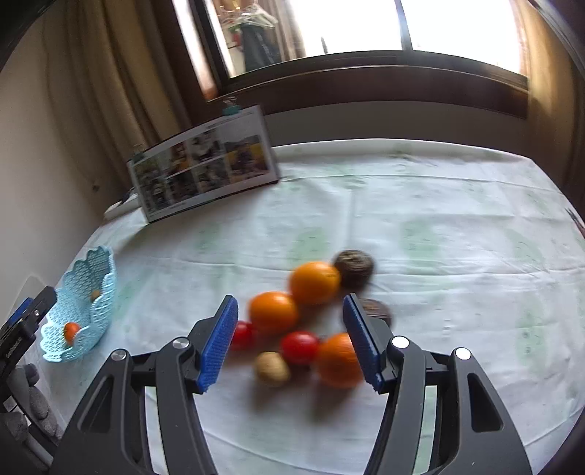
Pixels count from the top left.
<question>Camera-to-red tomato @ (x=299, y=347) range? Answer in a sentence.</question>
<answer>It's roughly 146mm from the lens.</answer>
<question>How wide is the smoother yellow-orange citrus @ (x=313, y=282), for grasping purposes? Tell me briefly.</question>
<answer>Maybe 41mm.</answer>
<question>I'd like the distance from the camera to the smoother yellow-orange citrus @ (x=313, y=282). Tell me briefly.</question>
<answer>174mm.</answer>
